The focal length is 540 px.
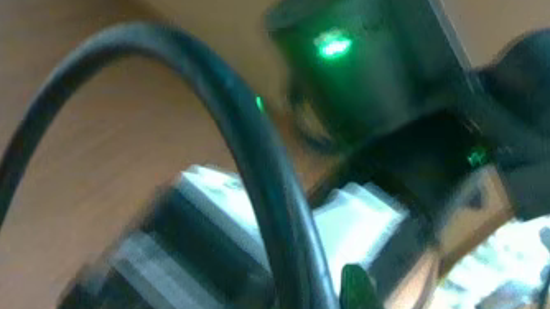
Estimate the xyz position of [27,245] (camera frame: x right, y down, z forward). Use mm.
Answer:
(-232, 84, 547)

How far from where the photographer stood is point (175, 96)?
0.832 metres

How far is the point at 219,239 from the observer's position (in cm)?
14.3

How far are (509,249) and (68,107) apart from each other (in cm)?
201.6

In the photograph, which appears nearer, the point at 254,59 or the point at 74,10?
the point at 74,10

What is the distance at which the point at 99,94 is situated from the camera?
29.29 inches

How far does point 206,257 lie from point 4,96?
59.7 centimetres

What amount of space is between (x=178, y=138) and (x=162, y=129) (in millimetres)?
26

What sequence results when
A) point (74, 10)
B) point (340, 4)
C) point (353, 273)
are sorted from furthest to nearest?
1. point (74, 10)
2. point (340, 4)
3. point (353, 273)

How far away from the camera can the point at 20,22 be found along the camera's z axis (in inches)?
29.76

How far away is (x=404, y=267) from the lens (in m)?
0.223

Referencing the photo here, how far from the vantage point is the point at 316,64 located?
203mm

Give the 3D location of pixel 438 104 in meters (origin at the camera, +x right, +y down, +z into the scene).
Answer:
(0.069, -0.021, 0.218)

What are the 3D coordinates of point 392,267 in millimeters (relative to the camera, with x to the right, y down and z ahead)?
(48, 46, 219)

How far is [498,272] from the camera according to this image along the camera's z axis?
87.89 inches

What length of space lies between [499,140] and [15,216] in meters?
0.495

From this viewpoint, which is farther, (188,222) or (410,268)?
(410,268)

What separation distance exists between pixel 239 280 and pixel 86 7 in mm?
823

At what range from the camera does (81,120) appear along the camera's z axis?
69.3 centimetres

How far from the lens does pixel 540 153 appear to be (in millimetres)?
202

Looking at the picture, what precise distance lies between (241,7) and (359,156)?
739 mm

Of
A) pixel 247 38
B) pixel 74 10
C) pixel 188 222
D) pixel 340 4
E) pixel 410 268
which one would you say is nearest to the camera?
pixel 188 222

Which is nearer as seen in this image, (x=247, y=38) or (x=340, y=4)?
(x=340, y=4)
